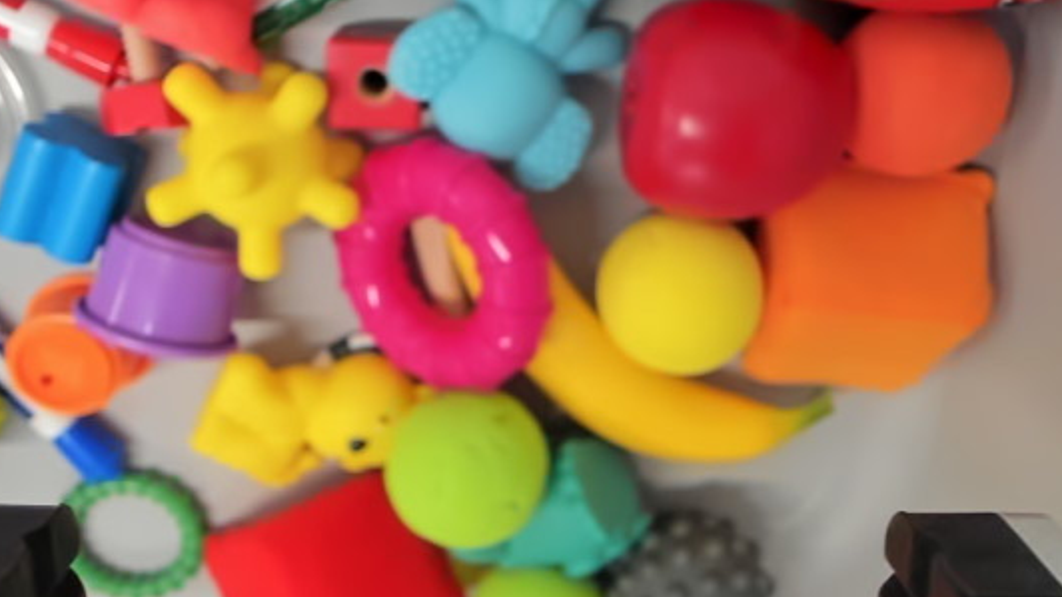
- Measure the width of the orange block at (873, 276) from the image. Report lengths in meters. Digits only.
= 0.083
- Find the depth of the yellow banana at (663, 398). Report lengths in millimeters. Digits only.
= 393
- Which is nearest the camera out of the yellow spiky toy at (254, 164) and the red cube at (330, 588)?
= yellow spiky toy
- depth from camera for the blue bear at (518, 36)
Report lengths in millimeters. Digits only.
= 340
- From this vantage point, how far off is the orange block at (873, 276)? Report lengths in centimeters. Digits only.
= 36.4
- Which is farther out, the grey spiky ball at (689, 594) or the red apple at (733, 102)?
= grey spiky ball
